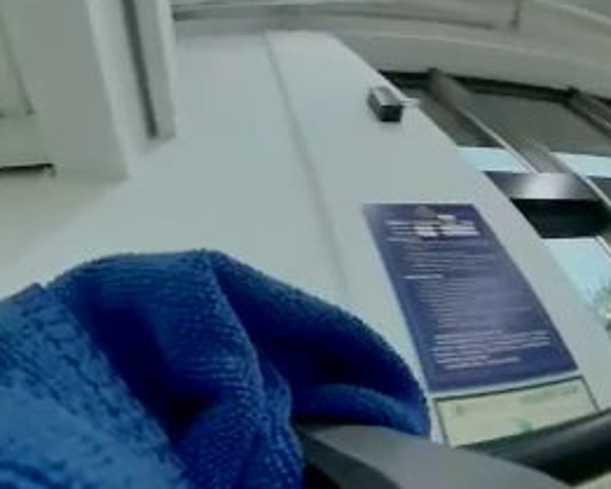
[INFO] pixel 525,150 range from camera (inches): 77
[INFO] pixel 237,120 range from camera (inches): 47
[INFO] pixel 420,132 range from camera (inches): 46
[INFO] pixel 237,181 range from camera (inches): 36
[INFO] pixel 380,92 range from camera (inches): 50
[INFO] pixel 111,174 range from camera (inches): 34
